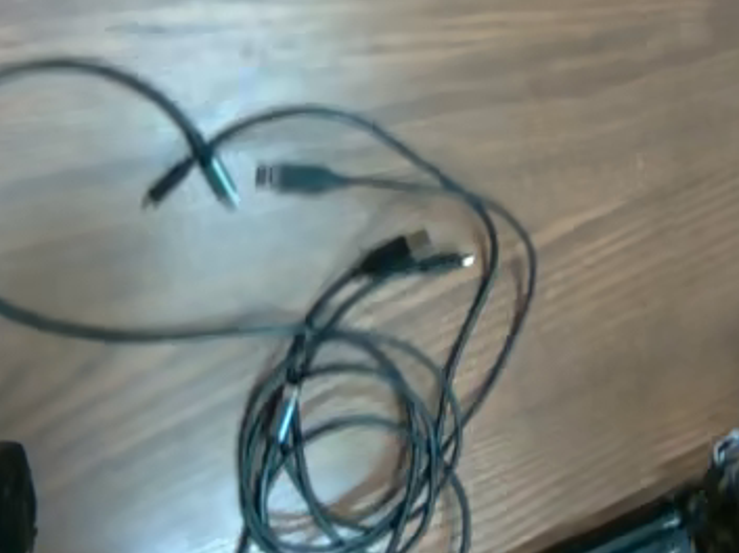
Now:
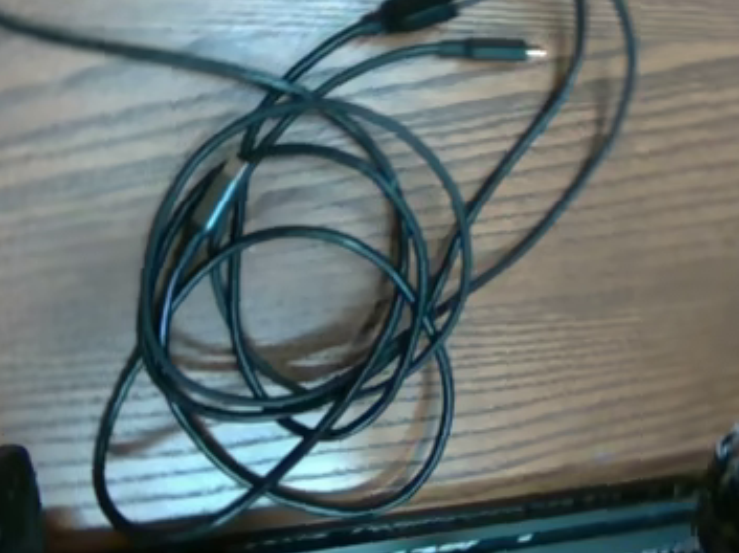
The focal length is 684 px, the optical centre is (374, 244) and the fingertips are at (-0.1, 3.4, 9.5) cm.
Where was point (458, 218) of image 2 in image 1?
[441, 379]
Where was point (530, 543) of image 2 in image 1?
out of view
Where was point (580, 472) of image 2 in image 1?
[564, 529]
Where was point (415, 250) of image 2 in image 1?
[417, 409]
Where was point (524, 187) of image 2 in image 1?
[479, 343]
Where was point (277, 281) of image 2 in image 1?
[328, 456]
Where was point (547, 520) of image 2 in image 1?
out of view
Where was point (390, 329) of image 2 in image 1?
[416, 469]
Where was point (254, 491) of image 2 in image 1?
out of view
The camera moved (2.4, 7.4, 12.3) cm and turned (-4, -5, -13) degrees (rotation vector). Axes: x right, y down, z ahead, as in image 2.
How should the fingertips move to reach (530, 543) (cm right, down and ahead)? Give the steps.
In image 1: out of view, so can't triangulate
Depth by eye: about 30.3 cm
Right of the camera: about 7.0 cm
Down from the camera: about 13.4 cm
Offset = (right, down, depth) - fingertips = (7.0, 13.4, 30.3) - (-0.1, 3.4, 9.5) = (7.1, 10.0, 20.8) cm
Between the fingers? no
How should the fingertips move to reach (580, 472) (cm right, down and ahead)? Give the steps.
In image 1: (564, 529)
Lens distortion: small
Without the rotation = (564, 529) rotated by (4, 5, 13) degrees = (559, 522)
Parallax in y = 522 - 472 = 50 px
Pixels from centre = 522 - 244 = 278 px
Depth = (focal length * move down - pixels from centre * move ahead) / parallax = (684 * 7.4 - 278 * 12.3) / 50 = (5061.6 - 3419.4) / 50 = 1642.2 / 50 = 32.8 cm
Right of the camera = (x - centre x) * depth / focal length = (580 - 374) * 32.8 / 684 = 9.9 cm
Down from the camera = (y - centre y) * depth / focal length = (472 - 244) * 32.8 / 684 = 10.9 cm
Offset = (right, down, depth) - fingertips = (9.9, 10.9, 32.8) - (-0.1, 3.4, 9.5) = (10.0, 7.5, 23.3) cm
Between the fingers? no
